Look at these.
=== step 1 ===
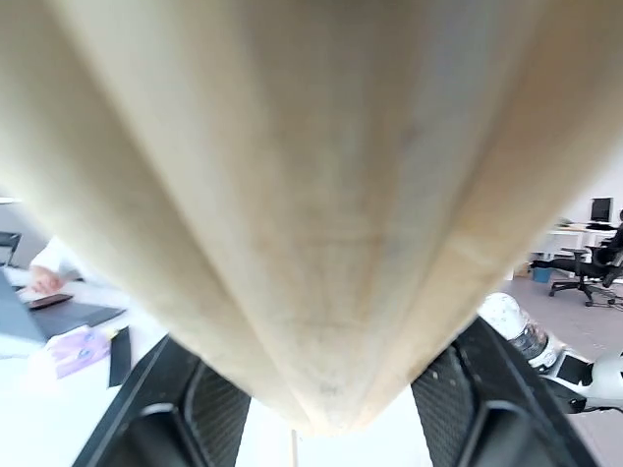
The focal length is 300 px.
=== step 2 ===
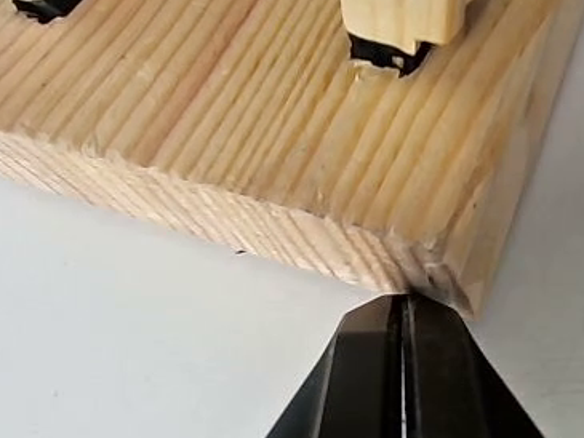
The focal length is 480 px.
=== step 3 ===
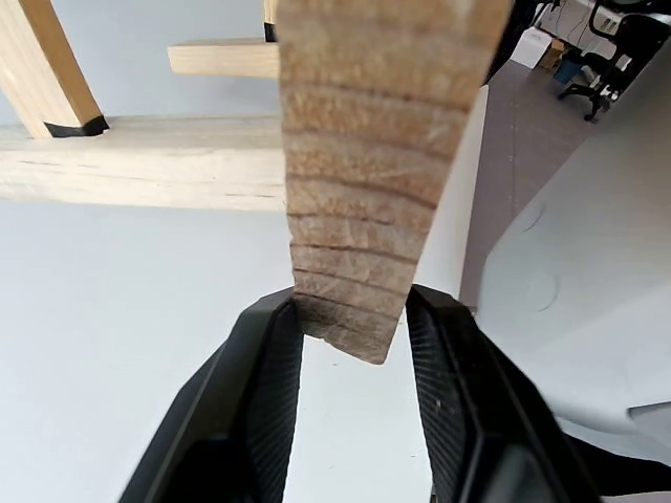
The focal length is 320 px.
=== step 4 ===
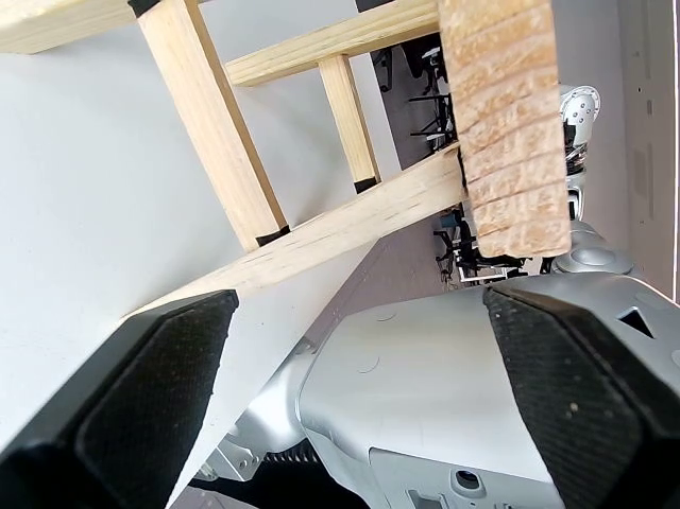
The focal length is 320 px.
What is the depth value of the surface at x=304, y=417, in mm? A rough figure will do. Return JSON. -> {"estimate_mm": 266}
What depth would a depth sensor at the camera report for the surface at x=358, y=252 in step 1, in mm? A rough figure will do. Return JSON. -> {"estimate_mm": 47}
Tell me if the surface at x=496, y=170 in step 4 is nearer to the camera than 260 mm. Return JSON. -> {"estimate": true}
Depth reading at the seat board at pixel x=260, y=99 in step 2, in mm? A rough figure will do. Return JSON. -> {"estimate_mm": 99}
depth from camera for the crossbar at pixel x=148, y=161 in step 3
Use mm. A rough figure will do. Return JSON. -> {"estimate_mm": 112}
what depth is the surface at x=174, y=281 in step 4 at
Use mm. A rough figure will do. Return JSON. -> {"estimate_mm": 244}
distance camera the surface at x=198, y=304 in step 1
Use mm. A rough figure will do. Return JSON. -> {"estimate_mm": 53}
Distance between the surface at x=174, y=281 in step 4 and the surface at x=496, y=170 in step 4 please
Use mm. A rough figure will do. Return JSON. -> {"estimate_mm": 230}
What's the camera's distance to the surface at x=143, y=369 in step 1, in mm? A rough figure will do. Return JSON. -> {"estimate_mm": 60}
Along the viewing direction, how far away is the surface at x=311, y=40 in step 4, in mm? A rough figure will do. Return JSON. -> {"estimate_mm": 269}
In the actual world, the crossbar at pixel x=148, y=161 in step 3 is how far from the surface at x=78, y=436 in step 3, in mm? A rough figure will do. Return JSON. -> {"estimate_mm": 150}
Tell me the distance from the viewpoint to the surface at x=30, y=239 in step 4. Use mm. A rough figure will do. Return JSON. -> {"estimate_mm": 175}
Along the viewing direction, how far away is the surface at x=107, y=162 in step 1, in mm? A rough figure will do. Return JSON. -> {"estimate_mm": 48}
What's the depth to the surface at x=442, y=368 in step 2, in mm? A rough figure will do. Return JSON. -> {"estimate_mm": 62}
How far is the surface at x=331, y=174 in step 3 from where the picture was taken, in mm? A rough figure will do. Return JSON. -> {"estimate_mm": 63}
